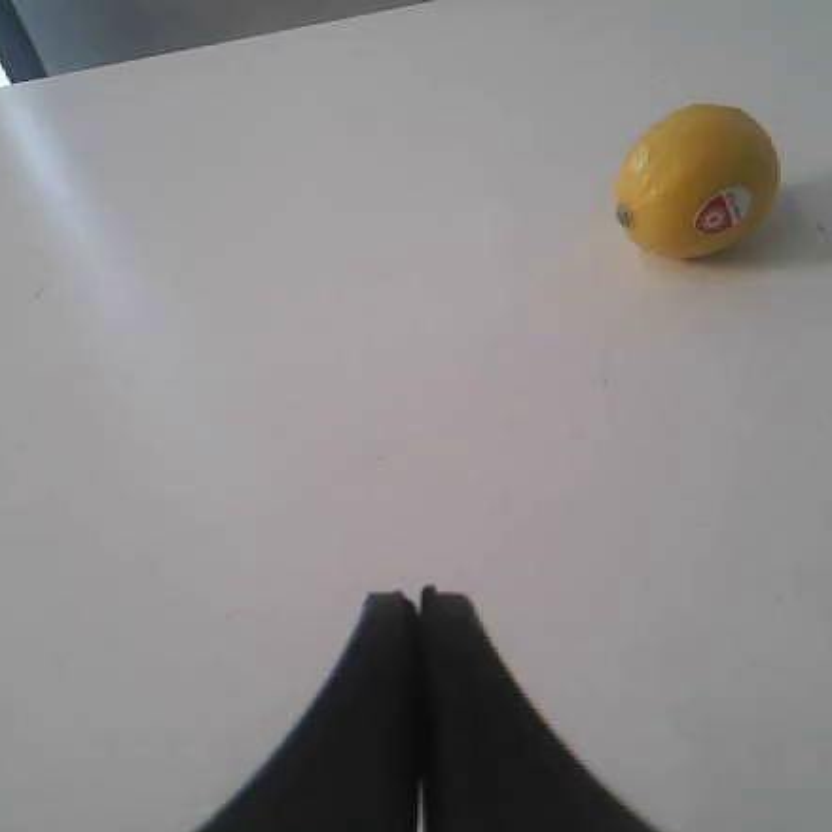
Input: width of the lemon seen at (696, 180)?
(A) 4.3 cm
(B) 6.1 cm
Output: (B)
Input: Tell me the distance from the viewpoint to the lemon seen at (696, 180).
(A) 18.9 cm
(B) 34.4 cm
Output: (B)
